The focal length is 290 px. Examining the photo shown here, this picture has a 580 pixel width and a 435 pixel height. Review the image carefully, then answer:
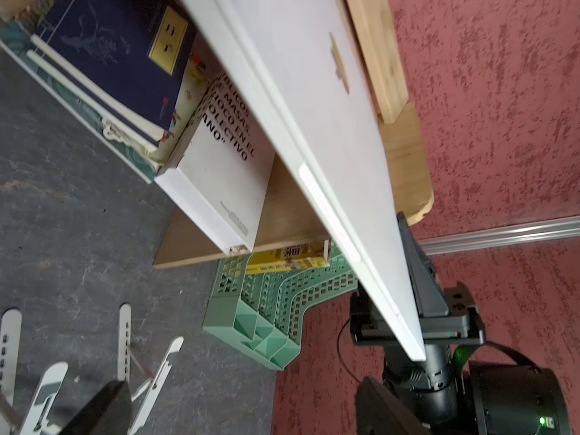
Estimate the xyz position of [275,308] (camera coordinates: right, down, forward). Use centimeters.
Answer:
(-4.6, 23.0, 78.6)

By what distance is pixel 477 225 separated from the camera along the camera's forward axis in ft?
2.886

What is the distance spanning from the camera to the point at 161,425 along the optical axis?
1.632 ft

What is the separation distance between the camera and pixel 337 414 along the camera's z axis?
2.705ft

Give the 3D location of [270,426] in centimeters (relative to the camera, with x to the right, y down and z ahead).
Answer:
(-6.1, 55.4, 80.6)

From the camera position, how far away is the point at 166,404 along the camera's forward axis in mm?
515

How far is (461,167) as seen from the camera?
702 mm

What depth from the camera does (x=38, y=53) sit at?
0.217 m

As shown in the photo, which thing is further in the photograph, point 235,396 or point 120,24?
point 235,396

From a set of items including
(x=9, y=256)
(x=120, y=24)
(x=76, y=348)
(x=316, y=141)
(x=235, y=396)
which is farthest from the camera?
(x=235, y=396)

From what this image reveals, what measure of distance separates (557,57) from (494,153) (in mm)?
187

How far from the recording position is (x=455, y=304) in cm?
26.8

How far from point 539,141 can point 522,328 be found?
40.6 cm

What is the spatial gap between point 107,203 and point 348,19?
45.5cm

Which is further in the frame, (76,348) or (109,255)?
(109,255)

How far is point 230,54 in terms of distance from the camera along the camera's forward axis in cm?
6.9

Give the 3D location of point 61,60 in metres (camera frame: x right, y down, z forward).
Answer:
(-0.198, -0.128, 0.226)

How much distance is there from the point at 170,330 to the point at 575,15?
30.62 inches

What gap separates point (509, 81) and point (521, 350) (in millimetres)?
560

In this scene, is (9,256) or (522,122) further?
(522,122)

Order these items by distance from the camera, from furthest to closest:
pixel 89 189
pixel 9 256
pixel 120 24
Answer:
pixel 89 189 → pixel 9 256 → pixel 120 24

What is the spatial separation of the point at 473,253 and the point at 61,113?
1.027m

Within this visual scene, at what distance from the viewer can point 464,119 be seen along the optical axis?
60.6 cm
